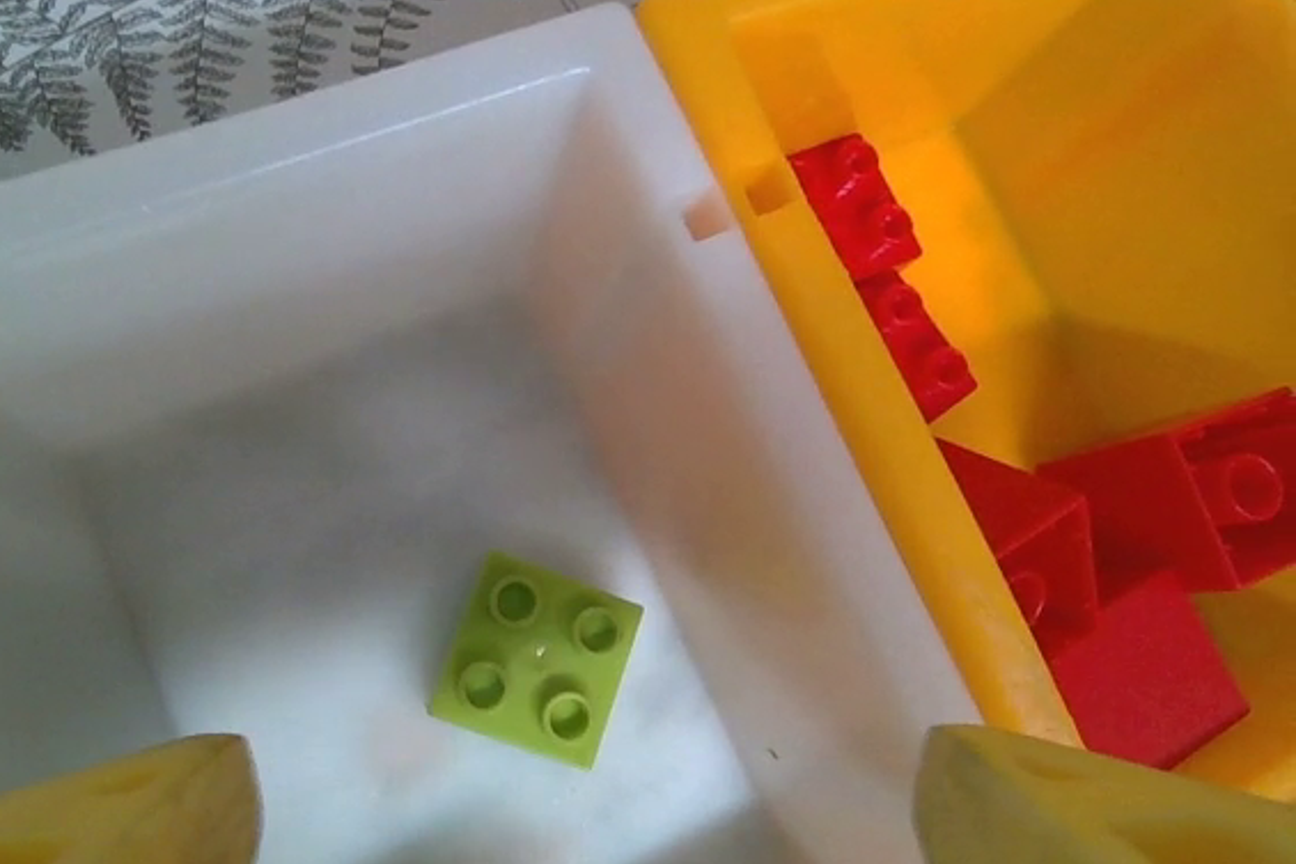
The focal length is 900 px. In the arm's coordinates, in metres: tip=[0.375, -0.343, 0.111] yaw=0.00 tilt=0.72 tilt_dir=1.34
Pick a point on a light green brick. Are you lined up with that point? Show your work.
Light green brick: pixel (540, 661)
Spot straight below the gripper: (508, 728)
Gap right in the image ≈ 0.006 m
Gap up in the image ≈ 0.011 m
Image right, in the arm's axes = (cos(yaw), sin(yaw)) = (cos(0.00), sin(0.00)) = (1.000, 0.000)
Image up, in the arm's axes = (-sin(yaw), cos(yaw)) = (0.000, 1.000)
Move = gap right × image right + gap up × image up = 0.006 × (1.000, 0.000) + 0.011 × (0.000, 1.000) = (0.006, 0.011) m
Target = tip + move = (0.375, -0.343) + (0.006, 0.011) = (0.381, -0.332) m
Distance to move = √(0.006² + 0.011²) = 0.013 m
Lined up (within 0.02 m)? 0.013 < 0.02, so yes
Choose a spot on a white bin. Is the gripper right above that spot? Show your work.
White bin: pixel (285, 237)
Spot straight below the gripper: (508, 728)
Gap right in the image ≈ -0.037 m
Gap up in the image ≈ 0.071 m
Image right, in the arm's axes = (cos(yaw), sin(yaw)) = (cos(0.00), sin(0.00)) = (1.000, 0.000)
Image up, in the arm's axes = (-sin(yaw), cos(yaw)) = (0.000, 1.000)
Move = gap right × image right + gap up × image up = -0.037 × (1.000, 0.000) + 0.071 × (0.000, 1.000) = (-0.037, 0.071) m
Target = tip + move = (0.375, -0.343) + (-0.037, 0.071) = (0.338, -0.272) m
Distance to move = √((-0.037)² + 0.071²) = 0.080 m
Lined up (within 0.02 m)? 0.080 ≥ 0.02, so no
